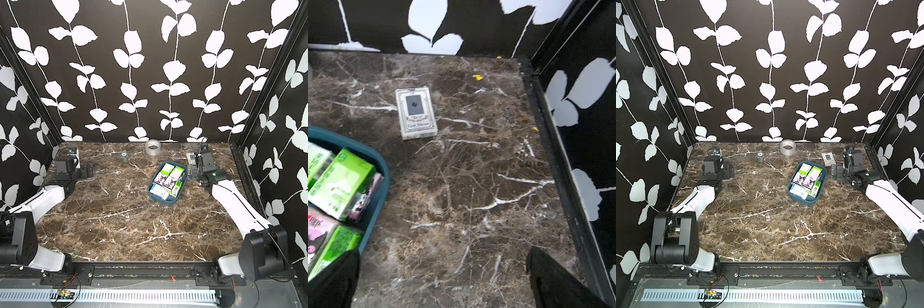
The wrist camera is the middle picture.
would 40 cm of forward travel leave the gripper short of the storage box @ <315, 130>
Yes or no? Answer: no
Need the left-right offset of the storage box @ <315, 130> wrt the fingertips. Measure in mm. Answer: left 174
